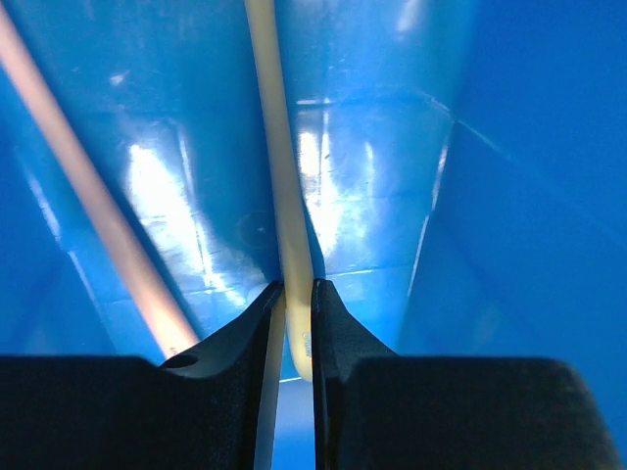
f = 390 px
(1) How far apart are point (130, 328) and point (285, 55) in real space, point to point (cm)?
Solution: 12 centimeters
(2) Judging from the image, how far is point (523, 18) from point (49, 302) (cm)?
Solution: 15 centimeters
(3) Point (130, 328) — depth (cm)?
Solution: 15 centimeters
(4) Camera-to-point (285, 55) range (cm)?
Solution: 10 centimeters
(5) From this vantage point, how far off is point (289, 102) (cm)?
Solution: 11 centimeters
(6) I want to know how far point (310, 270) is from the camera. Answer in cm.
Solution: 14 centimeters
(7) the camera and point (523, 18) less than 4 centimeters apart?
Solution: nope
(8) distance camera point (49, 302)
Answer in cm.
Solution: 11 centimeters
